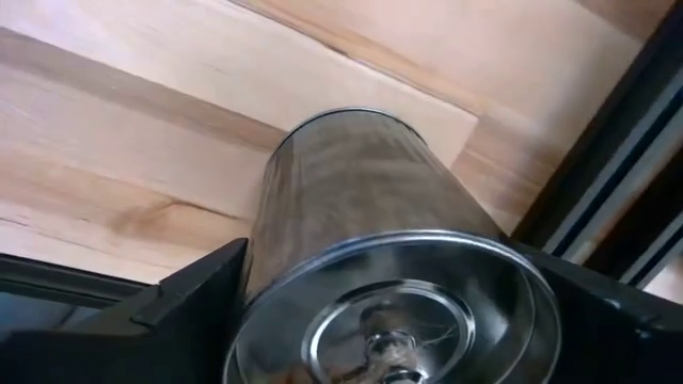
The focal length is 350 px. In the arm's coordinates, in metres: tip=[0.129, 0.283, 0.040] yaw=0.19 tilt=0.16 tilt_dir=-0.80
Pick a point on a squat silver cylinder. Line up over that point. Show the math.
Squat silver cylinder: pixel (395, 299)
Where the gripper would land: (381, 251)
Offset right in the image ≈ -0.003 m
Offset up in the image ≈ 0.008 m (measured in the arm's xy plane; from this camera angle, the point appears below the landing spot)
Image right, in the arm's axes = (cos(yaw), sin(yaw)) = (cos(0.19), sin(0.19)) = (0.982, 0.189)
Image up, in the arm's axes = (-sin(yaw), cos(yaw)) = (-0.189, 0.982)
Move = offset right × image right + offset up × image up = -0.003 × (0.982, 0.189) + 0.008 × (-0.189, 0.982) = (-0.004, 0.007) m
Target = tip + move = (0.129, 0.283) + (-0.004, 0.007) = (0.125, 0.290) m
Length of the move = √((-0.004)² + 0.007²) = 0.008 m
Lined up before moving (within 0.02 m)? 0.008 < 0.02, so yes
